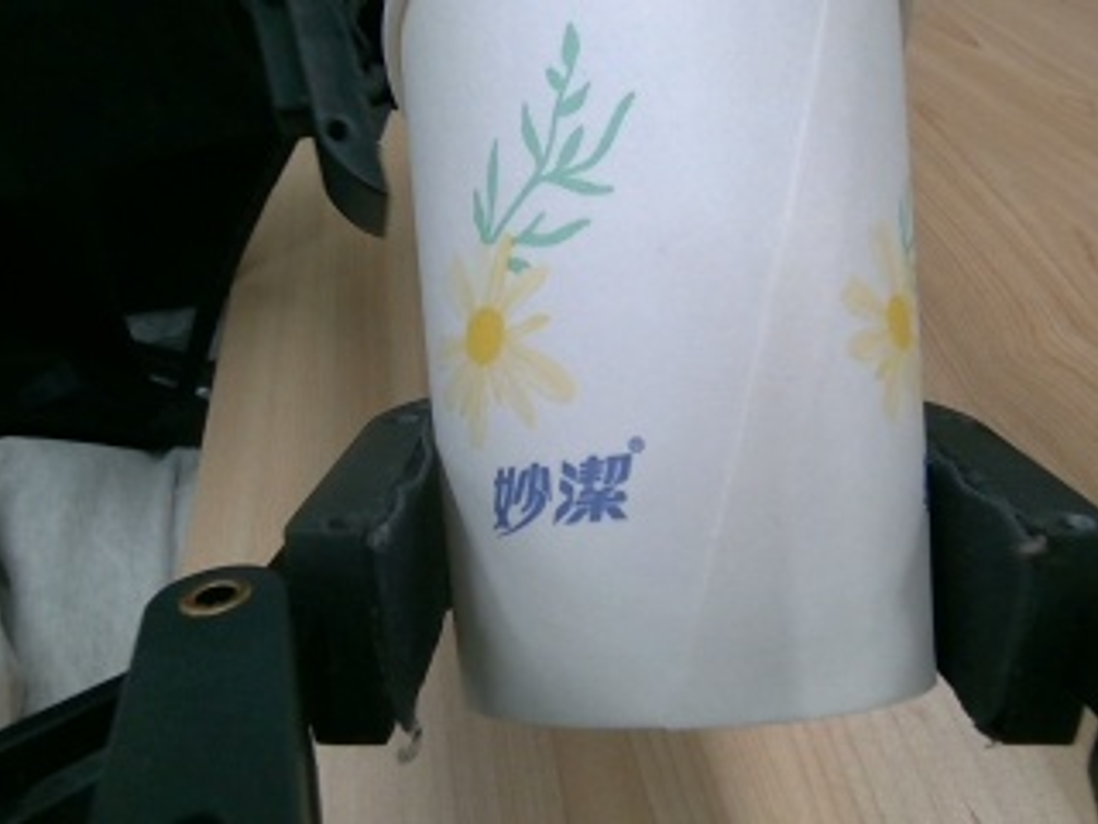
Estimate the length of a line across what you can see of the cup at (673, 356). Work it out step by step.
True size ≈ 5.1 cm
Edge pixels: (430, 371), (916, 342)
Apparent size = √((916 − 430)² + (371 − 342)²) = 487 px
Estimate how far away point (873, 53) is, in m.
0.07
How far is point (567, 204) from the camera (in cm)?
6.9
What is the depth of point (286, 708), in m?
0.05
